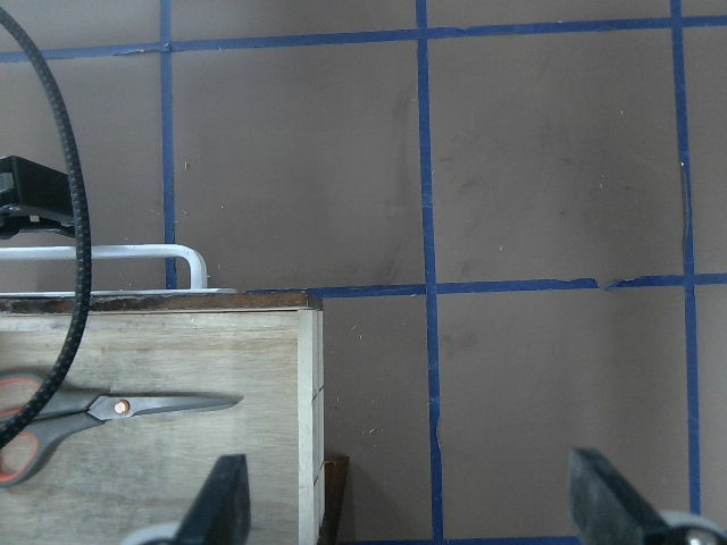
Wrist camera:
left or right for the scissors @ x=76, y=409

left

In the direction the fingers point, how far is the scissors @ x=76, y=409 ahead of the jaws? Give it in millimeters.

200 millimeters

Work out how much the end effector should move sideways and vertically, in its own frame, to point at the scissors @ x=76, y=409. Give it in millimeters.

left 216 millimeters and down 58 millimeters

